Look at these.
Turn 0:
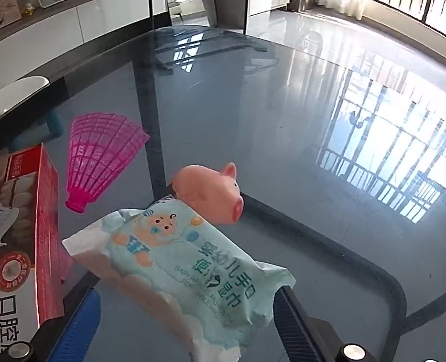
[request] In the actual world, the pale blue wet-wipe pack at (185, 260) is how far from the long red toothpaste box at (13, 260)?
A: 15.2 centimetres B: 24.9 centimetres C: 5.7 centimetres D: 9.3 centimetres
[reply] D: 9.3 centimetres
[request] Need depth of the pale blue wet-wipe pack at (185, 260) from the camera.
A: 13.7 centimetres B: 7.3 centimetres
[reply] A: 13.7 centimetres
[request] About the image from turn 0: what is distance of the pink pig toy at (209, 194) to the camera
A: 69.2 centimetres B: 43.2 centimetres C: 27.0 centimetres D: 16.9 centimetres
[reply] D: 16.9 centimetres
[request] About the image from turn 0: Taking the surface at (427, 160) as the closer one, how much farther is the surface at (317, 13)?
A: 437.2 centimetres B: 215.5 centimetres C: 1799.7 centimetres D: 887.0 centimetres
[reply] B: 215.5 centimetres
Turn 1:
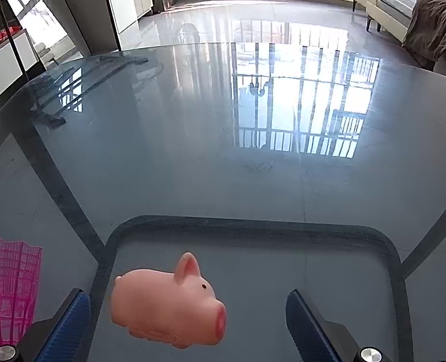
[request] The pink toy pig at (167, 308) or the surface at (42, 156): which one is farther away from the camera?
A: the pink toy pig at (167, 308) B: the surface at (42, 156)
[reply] B: the surface at (42, 156)
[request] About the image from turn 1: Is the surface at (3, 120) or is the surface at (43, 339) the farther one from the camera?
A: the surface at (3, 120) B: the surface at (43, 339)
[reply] A: the surface at (3, 120)
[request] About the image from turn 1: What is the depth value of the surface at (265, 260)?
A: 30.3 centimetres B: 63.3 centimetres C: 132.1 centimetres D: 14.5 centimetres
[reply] D: 14.5 centimetres
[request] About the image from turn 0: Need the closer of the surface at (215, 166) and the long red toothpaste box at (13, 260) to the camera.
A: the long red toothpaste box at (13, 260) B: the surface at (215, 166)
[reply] A: the long red toothpaste box at (13, 260)
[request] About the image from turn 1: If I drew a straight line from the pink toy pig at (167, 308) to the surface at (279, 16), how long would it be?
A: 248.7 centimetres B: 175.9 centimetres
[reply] A: 248.7 centimetres
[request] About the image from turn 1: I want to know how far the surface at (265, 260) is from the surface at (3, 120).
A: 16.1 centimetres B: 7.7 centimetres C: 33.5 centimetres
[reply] C: 33.5 centimetres
